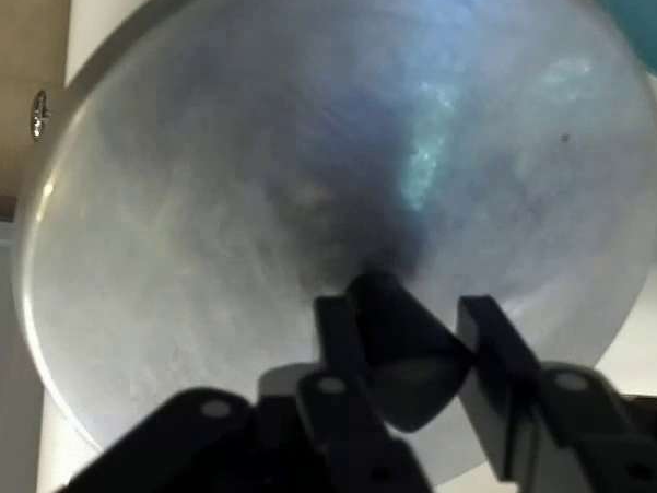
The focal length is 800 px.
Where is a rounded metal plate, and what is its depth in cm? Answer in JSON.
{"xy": [365, 107], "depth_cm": 15.3}
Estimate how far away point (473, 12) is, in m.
0.146
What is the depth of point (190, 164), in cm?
15.6
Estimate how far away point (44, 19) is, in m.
1.105
